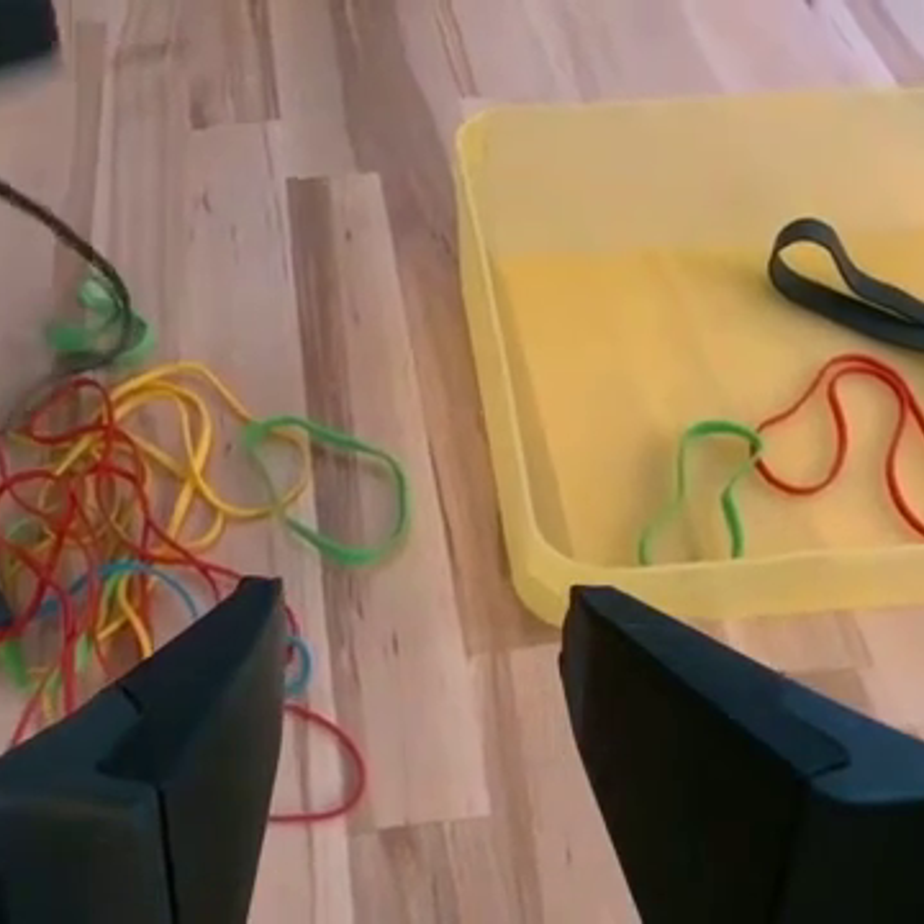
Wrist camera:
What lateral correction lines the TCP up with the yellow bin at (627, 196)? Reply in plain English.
It comes to 0.099 meters right.
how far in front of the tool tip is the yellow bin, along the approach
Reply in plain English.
I'd say 0.256 meters.
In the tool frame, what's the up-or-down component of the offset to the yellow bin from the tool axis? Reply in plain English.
Just 0.040 meters up.
